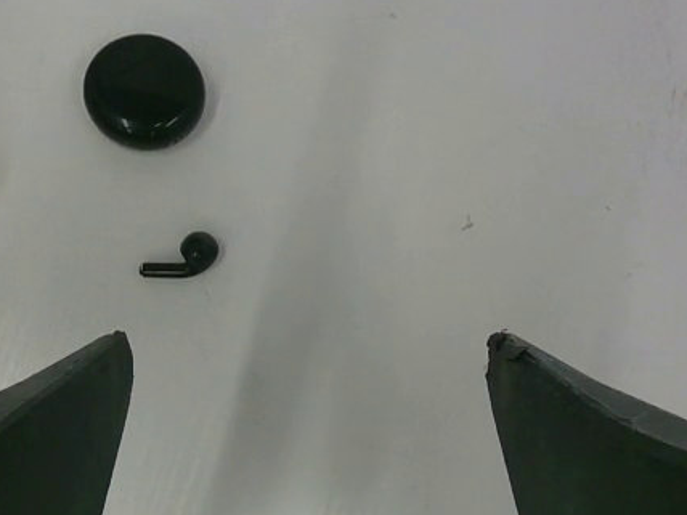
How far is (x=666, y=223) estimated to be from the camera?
0.307 m

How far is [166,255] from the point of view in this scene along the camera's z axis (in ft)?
0.838

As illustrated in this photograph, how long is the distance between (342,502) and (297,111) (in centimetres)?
16.8

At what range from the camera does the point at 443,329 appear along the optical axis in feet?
0.892

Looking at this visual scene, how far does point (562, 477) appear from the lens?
0.106m

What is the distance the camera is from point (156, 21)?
0.279 m

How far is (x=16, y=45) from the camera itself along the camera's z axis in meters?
0.263

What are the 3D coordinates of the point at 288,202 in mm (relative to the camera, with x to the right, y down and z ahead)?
(-24, -23, 271)

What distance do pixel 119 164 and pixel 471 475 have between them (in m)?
0.196

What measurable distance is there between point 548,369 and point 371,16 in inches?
9.05

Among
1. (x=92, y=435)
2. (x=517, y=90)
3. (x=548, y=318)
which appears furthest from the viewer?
(x=517, y=90)

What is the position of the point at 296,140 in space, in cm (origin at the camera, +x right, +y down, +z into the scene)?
(-2.1, -5.2, 27.9)

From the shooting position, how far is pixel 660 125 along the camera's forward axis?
1.051 feet

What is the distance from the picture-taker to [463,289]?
0.913 ft

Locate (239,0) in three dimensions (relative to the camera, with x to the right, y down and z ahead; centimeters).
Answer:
(-4.8, -11.8, 28.9)

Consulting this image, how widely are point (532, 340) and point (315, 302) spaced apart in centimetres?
9.8

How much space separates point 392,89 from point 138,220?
0.427ft

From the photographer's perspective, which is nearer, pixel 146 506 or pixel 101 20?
pixel 146 506

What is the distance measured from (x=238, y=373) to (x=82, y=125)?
0.404 ft

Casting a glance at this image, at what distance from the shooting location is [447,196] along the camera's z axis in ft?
0.942

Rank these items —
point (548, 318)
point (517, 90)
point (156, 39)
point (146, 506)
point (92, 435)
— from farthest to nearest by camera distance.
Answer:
1. point (517, 90)
2. point (548, 318)
3. point (156, 39)
4. point (146, 506)
5. point (92, 435)

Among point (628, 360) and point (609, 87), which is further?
point (609, 87)

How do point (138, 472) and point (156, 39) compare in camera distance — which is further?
point (156, 39)
